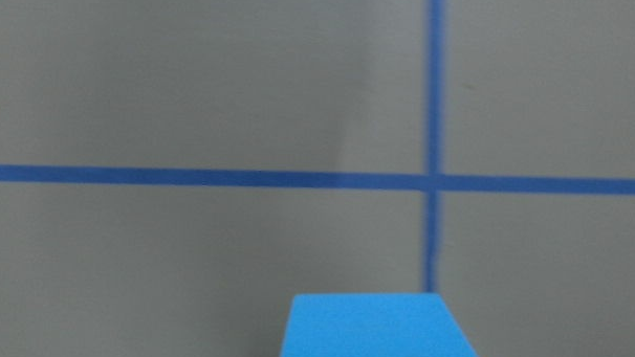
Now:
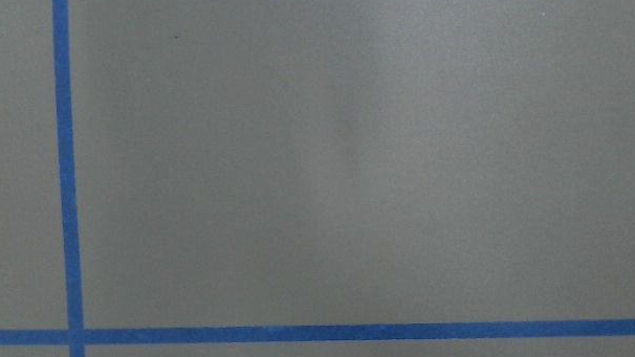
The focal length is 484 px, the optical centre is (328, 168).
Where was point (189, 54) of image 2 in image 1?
out of view
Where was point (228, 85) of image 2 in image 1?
out of view
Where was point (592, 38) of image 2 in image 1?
out of view
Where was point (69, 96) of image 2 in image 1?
out of view
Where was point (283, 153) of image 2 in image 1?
out of view
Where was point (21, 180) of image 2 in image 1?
out of view
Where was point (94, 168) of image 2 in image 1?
out of view
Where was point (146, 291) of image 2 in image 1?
out of view
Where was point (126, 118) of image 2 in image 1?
out of view
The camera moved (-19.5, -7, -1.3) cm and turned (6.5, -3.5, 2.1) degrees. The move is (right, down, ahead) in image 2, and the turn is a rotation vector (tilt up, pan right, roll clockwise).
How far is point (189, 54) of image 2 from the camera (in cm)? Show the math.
Same point in image 1: out of view, so can't triangulate
Depth by eye ≈ 30.4 cm
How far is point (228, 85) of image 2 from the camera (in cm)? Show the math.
Same point in image 1: out of view, so can't triangulate
Depth by eye ≈ 30.3 cm
